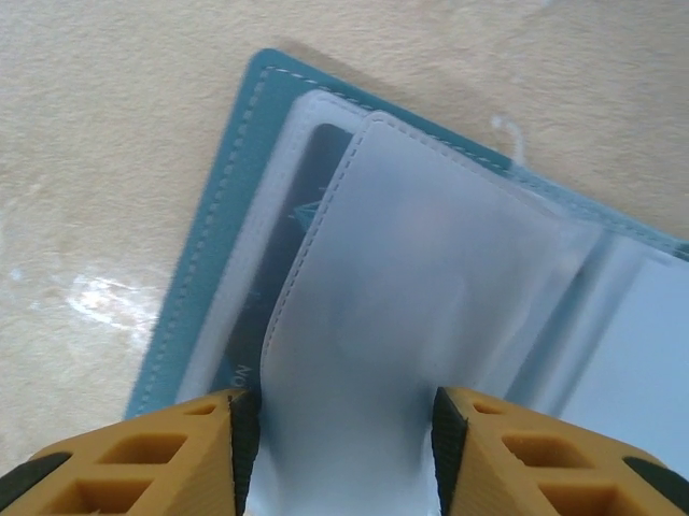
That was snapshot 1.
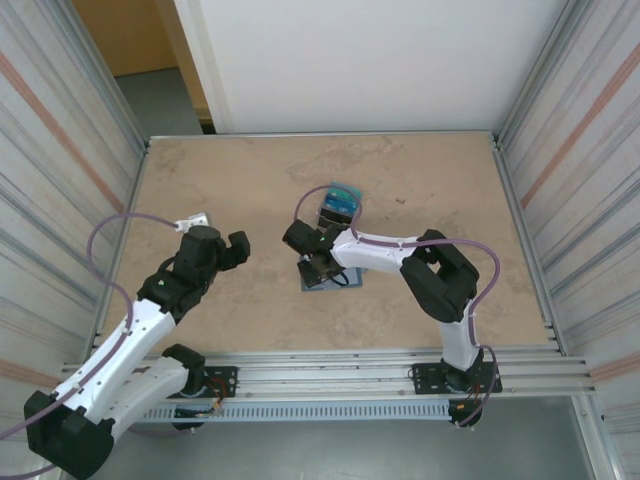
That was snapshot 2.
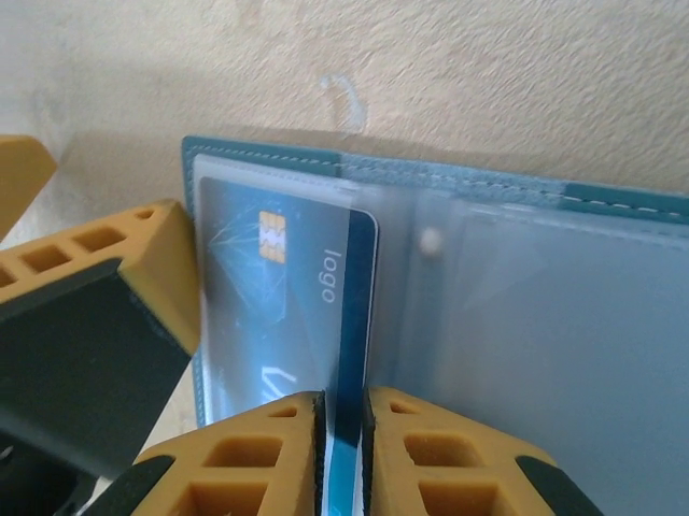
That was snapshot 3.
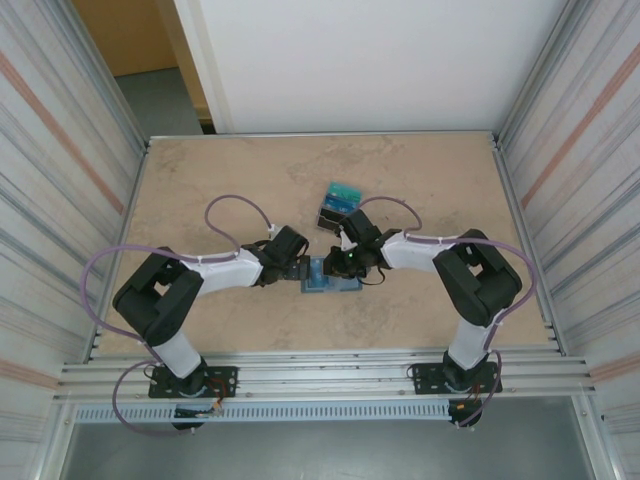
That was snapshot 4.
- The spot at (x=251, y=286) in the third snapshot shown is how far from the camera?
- about 11.2 centimeters
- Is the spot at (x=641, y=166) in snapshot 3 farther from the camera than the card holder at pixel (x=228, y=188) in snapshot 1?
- no
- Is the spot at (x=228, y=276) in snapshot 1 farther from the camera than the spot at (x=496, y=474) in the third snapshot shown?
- yes
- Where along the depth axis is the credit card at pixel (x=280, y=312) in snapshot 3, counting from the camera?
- about 10.7 centimeters
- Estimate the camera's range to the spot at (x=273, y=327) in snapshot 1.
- about 9.5 centimeters
